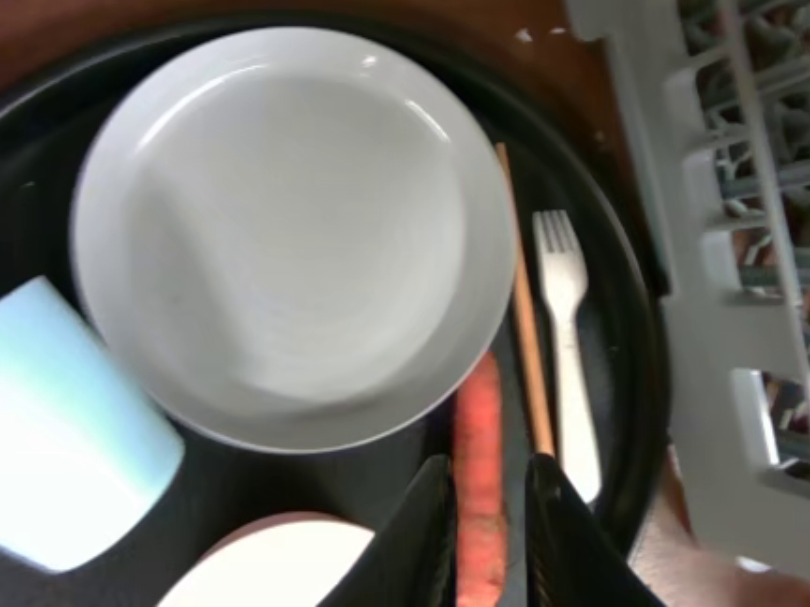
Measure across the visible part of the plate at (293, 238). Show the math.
Actual span ≈ 18.6 cm
Edge pixels: (150, 75), (441, 398)
Span in pixels = sqrt((441 - 150)^2 + (398 - 75)^2) = 435 px
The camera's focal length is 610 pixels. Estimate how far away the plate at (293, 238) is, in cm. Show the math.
Depth = focal length * actual span / span in pixels = 610 * 18.6 / 435 = 26.1 cm
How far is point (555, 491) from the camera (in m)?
0.079
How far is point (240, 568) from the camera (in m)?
0.242
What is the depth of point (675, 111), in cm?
29.9
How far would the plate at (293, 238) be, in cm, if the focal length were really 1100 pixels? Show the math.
Depth = focal length * actual span / span in pixels = 1100 * 18.6 / 435 = 47.0 cm
